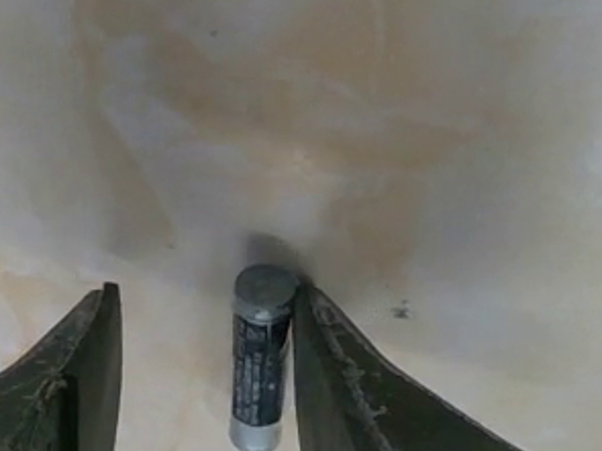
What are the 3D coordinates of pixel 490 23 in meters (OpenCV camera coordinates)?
(0.023, -0.025, 0.110)

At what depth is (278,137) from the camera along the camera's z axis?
0.425ft

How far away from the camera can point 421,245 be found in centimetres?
13.7

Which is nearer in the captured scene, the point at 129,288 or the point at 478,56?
the point at 478,56

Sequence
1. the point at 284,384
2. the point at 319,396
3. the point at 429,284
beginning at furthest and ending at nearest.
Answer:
1. the point at 284,384
2. the point at 429,284
3. the point at 319,396

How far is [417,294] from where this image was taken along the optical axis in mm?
144

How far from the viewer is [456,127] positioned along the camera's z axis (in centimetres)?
12.2

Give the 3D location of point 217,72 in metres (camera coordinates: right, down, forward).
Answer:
(-0.012, -0.022, 0.125)

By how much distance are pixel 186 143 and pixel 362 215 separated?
29 millimetres

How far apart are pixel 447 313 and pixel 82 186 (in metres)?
0.064

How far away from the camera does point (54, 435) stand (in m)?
0.089

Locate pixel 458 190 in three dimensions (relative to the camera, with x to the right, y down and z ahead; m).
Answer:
(0.022, -0.005, 0.129)

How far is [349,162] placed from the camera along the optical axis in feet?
0.426

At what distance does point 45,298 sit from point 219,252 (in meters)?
0.042

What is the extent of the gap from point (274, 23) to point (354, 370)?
0.046 meters

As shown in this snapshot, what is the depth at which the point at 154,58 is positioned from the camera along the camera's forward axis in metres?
0.126

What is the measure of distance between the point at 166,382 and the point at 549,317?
0.076 m

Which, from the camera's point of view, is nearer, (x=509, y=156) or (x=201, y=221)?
(x=509, y=156)

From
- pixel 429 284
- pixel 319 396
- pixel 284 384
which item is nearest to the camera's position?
pixel 319 396

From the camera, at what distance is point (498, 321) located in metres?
0.144

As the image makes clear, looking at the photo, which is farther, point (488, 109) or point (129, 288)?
point (129, 288)

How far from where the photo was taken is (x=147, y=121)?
13.4 cm
